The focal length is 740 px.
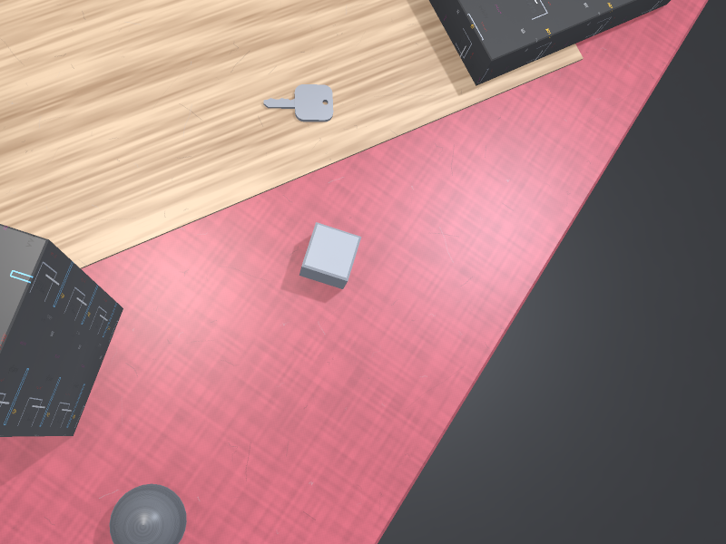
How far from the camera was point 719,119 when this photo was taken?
1347 mm

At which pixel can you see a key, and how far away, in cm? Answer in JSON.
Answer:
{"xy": [307, 102], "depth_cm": 51.5}

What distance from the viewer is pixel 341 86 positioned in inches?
20.66

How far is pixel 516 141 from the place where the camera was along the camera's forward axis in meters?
0.537

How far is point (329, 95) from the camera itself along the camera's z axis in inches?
20.39

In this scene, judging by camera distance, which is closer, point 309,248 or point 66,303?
point 66,303

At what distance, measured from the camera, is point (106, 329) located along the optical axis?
44.9 centimetres

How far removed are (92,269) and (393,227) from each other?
0.199 metres

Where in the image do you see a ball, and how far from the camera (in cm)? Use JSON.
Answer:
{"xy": [148, 517], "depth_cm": 41.1}

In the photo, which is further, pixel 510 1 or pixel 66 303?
pixel 510 1

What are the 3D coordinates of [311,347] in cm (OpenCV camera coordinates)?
(-3.3, 4.9, 48.6)

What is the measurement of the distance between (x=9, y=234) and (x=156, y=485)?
0.191 meters

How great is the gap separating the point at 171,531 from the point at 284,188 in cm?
22.8

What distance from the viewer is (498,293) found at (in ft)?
1.676

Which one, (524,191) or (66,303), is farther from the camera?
(524,191)

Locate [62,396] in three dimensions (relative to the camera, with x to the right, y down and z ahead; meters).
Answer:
(-0.162, 0.067, 0.401)

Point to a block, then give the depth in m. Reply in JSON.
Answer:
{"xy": [329, 256], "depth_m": 0.469}

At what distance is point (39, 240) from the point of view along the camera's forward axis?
304 mm

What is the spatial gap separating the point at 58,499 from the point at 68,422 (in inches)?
2.06

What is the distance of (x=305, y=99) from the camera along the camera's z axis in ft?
1.689
